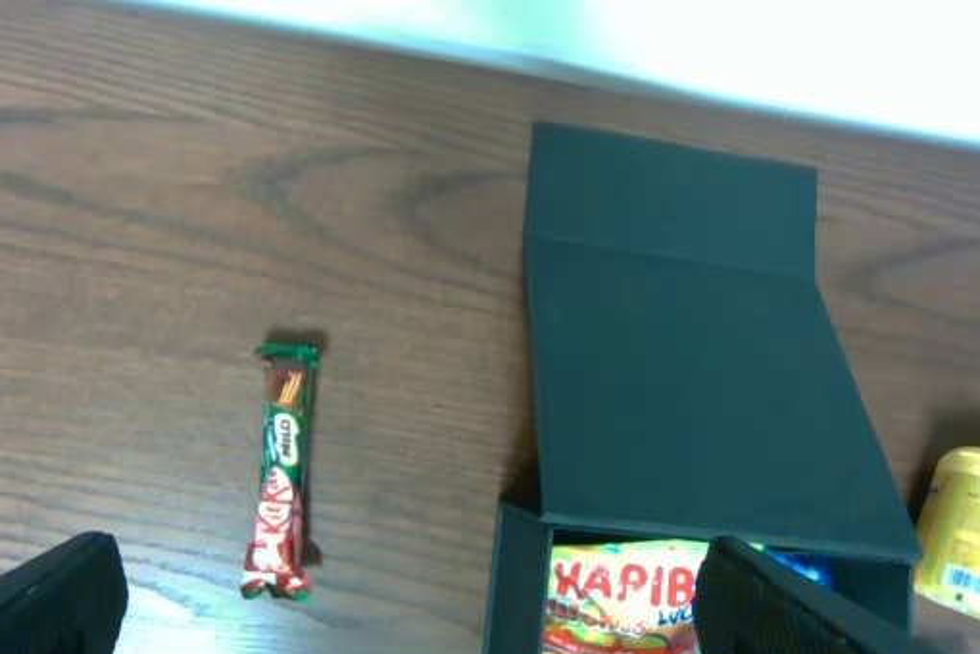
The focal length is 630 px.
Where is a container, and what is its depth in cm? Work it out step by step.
Position in the image: (965, 526)
Edge pixels: (964, 449), (964, 612)
Size in pixels = 612 − 449 = 163 px
Real size ≈ 9.5 cm
Depth = focal length × real size / size in pixels = 630 × 9.5 / 163 = 36.7 cm
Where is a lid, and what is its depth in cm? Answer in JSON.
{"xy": [710, 441], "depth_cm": 33.2}
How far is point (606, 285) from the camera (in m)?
0.38
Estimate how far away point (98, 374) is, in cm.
35.8
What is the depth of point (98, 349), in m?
0.36
